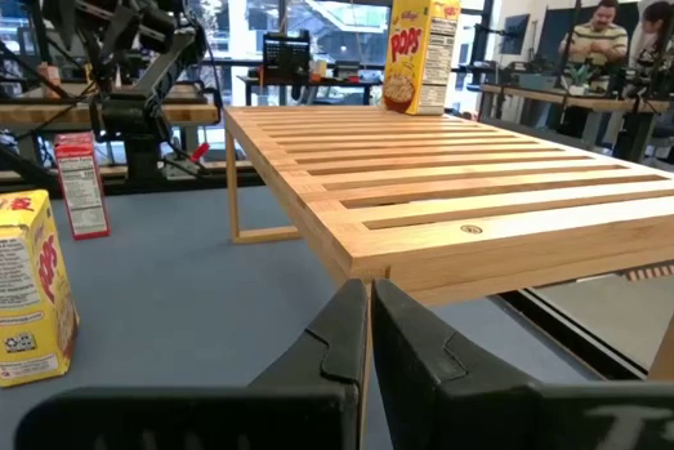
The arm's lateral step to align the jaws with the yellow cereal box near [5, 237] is 21.8 cm left.
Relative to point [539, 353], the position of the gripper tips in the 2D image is higher.
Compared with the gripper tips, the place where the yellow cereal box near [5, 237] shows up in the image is higher.
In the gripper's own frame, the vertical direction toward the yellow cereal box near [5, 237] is down.
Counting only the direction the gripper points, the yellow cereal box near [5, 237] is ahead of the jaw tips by 14.5 cm.
